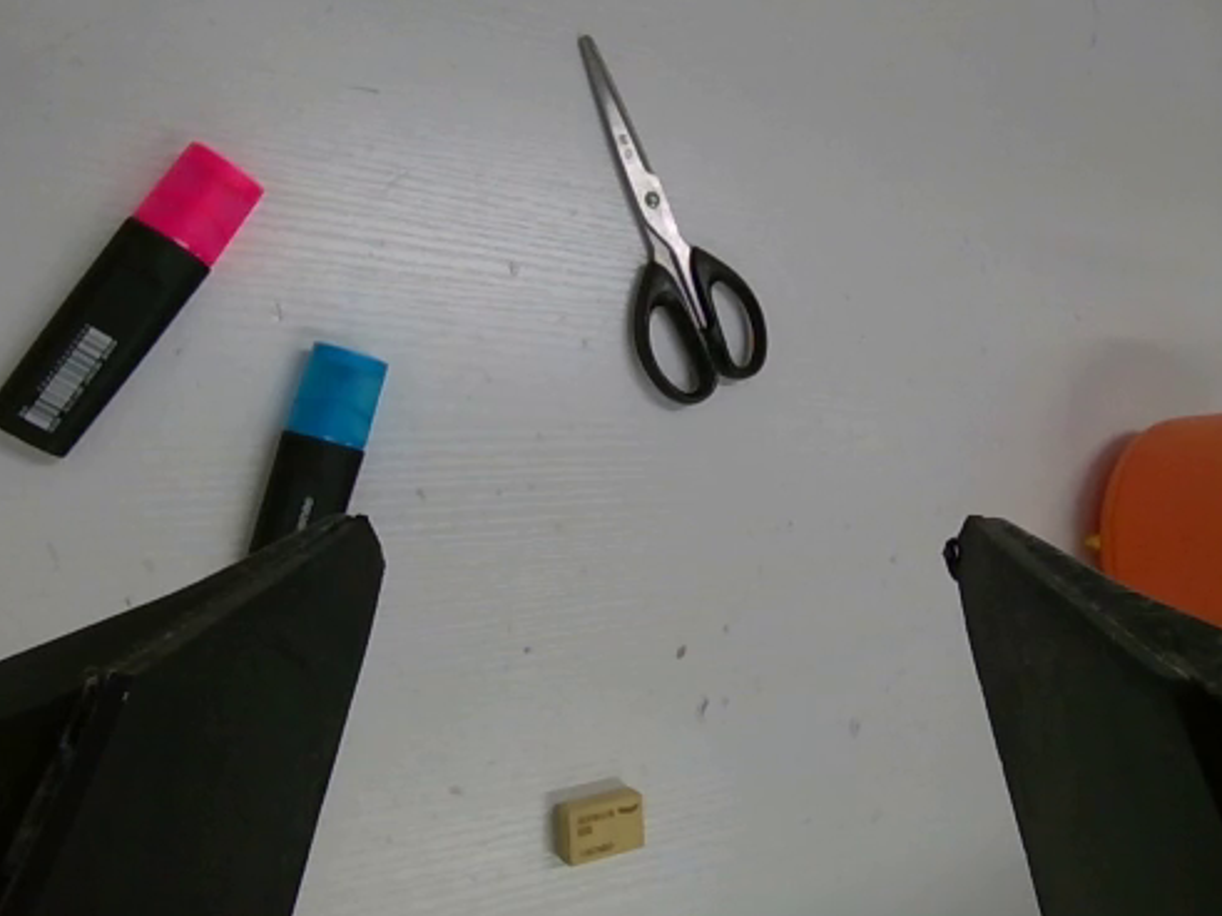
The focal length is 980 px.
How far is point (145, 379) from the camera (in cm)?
30.6
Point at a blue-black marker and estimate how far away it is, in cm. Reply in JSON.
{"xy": [317, 464], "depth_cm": 32.0}
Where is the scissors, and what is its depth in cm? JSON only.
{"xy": [683, 277], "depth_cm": 41.4}
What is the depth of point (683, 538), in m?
0.415
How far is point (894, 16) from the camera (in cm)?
50.1
